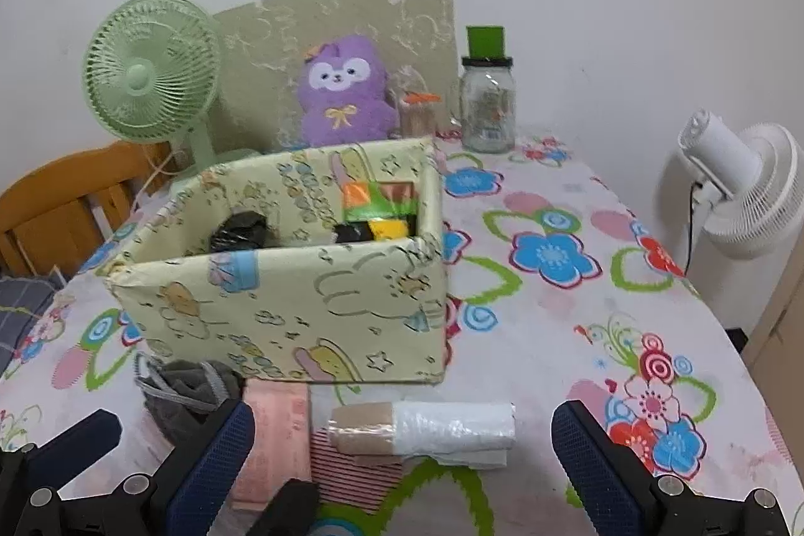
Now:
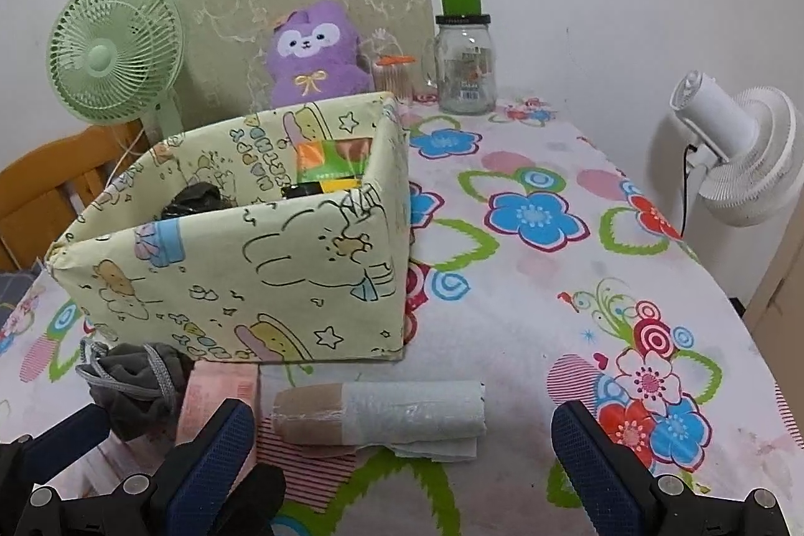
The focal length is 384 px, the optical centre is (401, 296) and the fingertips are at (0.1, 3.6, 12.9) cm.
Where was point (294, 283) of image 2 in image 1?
[357, 314]
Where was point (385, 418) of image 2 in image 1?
[431, 432]
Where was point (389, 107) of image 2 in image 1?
[431, 155]
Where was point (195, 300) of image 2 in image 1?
[260, 324]
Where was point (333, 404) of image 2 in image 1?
[385, 420]
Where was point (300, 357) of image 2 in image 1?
[351, 378]
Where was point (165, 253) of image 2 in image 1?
[239, 280]
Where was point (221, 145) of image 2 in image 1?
[268, 177]
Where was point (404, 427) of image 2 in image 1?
[447, 440]
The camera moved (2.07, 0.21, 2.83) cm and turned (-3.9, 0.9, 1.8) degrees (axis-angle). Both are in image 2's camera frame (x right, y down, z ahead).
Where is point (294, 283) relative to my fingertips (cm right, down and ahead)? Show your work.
In image 1: (357, 314)
Lens distortion: small
Without the rotation = (357, 314) rotated by (3.9, -0.9, -1.8) degrees = (351, 289)
Parallax in x = 351 - 294 = 57 px
Pixels from centre = 351 - 401 = -50 px
Depth = (focal length × move right - pixels from centre × move ahead) / parallax = (384 × 2.07 - (-50) × 2.83) / 57 = (794.88 - (-141.5)) / 57 = 936.38 / 57 = 16.4 cm
Right of the camera = (x - centre x) × depth / focal length = (294 - 401) × 16.4 / 384 = -4.6 cm
Down from the camera = (y - centre y) × depth / focal length = (283 - 296) × 16.4 / 384 = -0.6 cm
From the fingertips = (right, down, depth) - fingertips = (-4.6, -0.6, 16.4) - (0.1, 3.6, 12.9) = (-4.7, -4.2, 3.5) cm
Between the fingers? no
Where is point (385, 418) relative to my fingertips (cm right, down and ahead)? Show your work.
In image 1: (431, 432)
Lens distortion: small
Without the rotation = (431, 432) rotated by (3.9, -0.9, -1.8) degrees = (428, 402)
Parallax in x = 428 - 385 = 43 px
Pixels from centre = 428 - 401 = 27 px
Depth = (focal length × move right - pixels from centre × move ahead) / parallax = (384 × 2.07 - 27 × 2.83) / 43 = (794.88 - 76.41) / 43 = 718.47 / 43 = 16.7 cm
Right of the camera ≈ -0.7 cm
Down from the camera ≈ 5.5 cm
From the fingertips = (right, down, depth) - fingertips = (-0.7, 5.5, 16.7) - (0.1, 3.6, 12.9) = (-0.8, 1.9, 3.8) cm
Between the fingers? no
